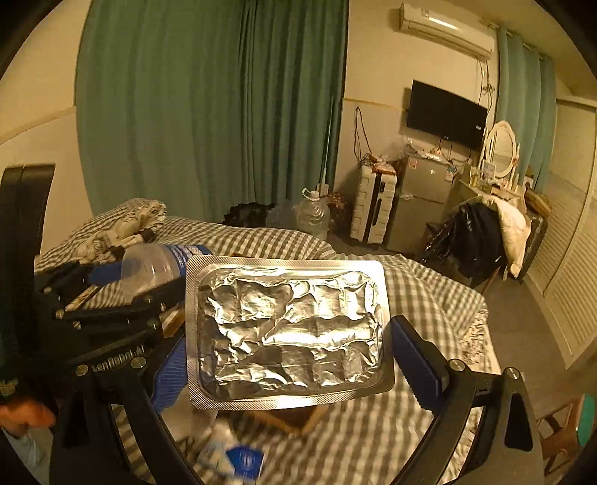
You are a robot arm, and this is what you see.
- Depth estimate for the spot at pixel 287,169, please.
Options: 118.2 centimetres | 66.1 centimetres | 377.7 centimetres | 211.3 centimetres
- 211.3 centimetres
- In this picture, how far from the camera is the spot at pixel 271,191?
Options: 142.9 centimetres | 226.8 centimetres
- 226.8 centimetres
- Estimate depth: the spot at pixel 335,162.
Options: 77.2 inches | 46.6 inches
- 77.2 inches
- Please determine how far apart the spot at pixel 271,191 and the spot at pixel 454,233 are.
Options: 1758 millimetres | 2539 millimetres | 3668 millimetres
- 1758 millimetres
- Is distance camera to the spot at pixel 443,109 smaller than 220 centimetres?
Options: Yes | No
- Yes
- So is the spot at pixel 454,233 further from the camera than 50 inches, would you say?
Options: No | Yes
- No
